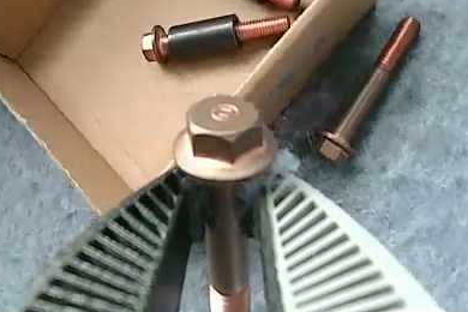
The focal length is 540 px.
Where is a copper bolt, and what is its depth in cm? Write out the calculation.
Position in the image: (337, 139)
Endpoints: (326, 156), (419, 25)
Apparent size = √((419 − 326)² + (156 − 25)²) = 161 px
Real size ≈ 7.3 cm
Depth = focal length × real size / apparent size = 540 × 7.3 / 161 = 24.5 cm
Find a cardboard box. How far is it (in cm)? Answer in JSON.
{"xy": [52, 21], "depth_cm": 31.2}
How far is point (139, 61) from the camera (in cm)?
28.9
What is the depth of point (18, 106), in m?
0.253
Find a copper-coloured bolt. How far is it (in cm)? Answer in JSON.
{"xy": [226, 147], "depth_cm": 11.1}
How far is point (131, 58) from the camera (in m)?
0.291
